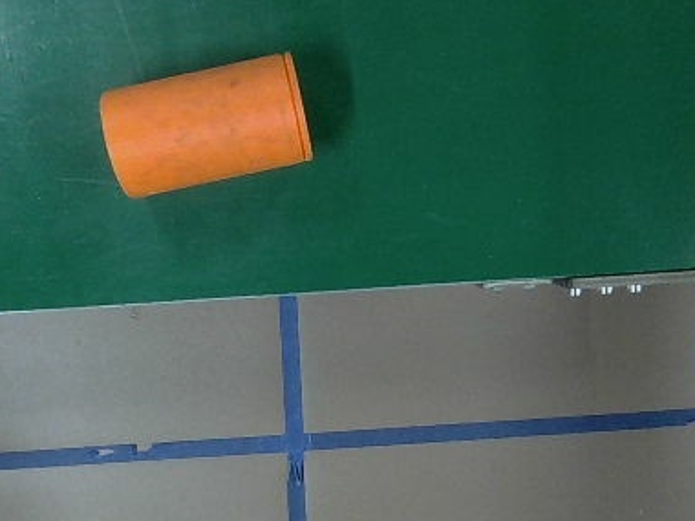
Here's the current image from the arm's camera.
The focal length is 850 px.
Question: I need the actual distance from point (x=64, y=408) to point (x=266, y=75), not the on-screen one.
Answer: Approximately 0.221 metres.

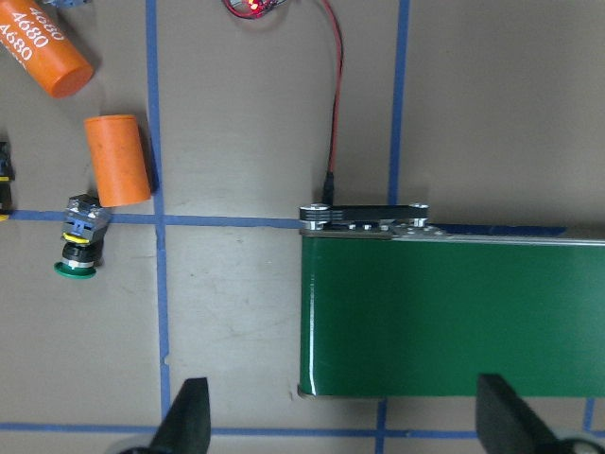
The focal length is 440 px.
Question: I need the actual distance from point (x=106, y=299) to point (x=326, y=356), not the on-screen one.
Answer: Approximately 0.242 metres.

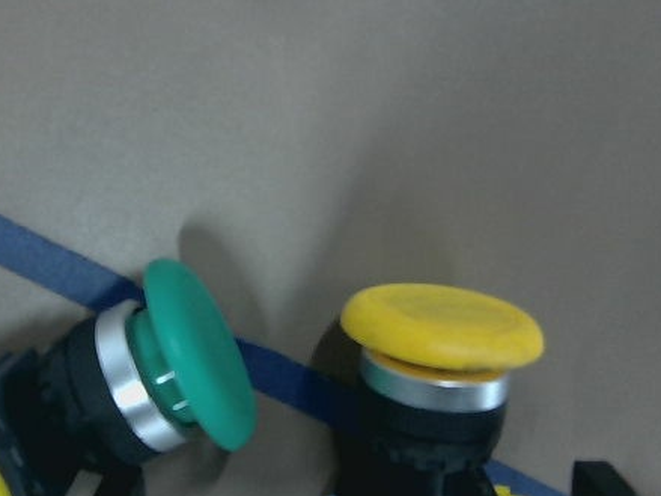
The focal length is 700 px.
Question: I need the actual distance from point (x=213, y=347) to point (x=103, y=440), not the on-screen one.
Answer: Approximately 0.028 metres.

